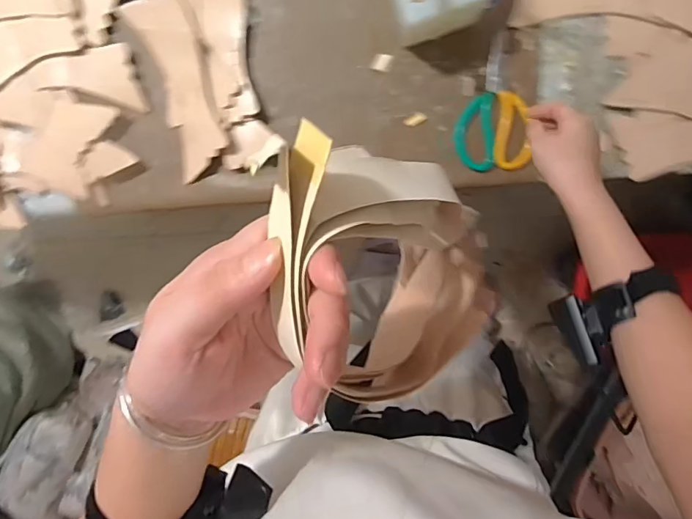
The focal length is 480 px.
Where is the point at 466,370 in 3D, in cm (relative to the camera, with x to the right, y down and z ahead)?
(14.1, 13.0, 55.6)

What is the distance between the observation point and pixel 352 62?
2.168 ft

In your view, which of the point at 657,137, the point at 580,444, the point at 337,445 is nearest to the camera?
the point at 337,445

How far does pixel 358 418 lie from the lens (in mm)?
445

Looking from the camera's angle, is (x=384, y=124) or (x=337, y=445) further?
(x=384, y=124)

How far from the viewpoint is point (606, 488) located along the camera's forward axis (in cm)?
100.8

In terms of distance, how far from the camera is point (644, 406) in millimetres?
383

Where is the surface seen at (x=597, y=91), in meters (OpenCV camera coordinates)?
(0.345, -0.229, 0.652)

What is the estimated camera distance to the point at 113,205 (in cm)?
71.8

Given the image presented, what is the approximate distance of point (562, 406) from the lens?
4.160 ft

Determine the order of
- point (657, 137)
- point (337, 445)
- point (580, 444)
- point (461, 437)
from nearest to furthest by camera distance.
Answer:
point (337, 445) < point (461, 437) < point (657, 137) < point (580, 444)

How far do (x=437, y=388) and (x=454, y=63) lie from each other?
43.1 cm

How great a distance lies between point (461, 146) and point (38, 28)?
0.61 metres

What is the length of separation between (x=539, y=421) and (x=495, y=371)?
2.501 feet

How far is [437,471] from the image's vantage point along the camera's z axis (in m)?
0.34

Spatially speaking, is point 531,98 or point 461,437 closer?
point 461,437

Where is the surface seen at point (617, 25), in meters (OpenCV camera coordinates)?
(0.357, -0.308, 0.626)

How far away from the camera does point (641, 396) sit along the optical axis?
38.8cm

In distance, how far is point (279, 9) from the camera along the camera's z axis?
2.140 feet

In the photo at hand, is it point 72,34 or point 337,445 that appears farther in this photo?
point 72,34

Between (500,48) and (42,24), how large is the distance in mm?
630

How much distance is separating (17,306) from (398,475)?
4.754 feet

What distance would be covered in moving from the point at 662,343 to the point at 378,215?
314 mm
